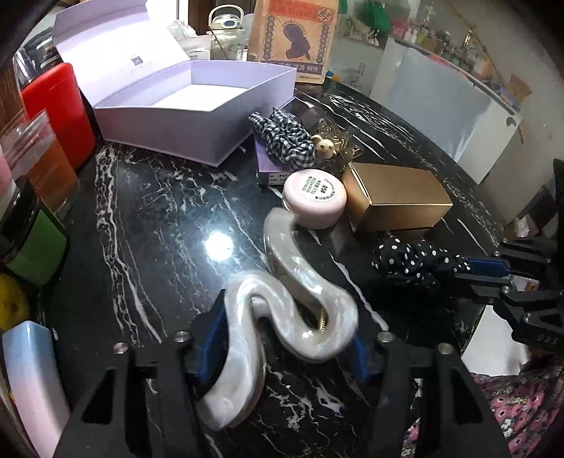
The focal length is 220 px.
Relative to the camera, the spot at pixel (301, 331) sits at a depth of 8.7 centimeters.
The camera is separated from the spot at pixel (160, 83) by 25.9 centimeters.
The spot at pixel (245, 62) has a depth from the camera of 27.4 centimeters.
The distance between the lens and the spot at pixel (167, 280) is 12.9 centimeters.
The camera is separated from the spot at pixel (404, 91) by 64.5 centimeters.
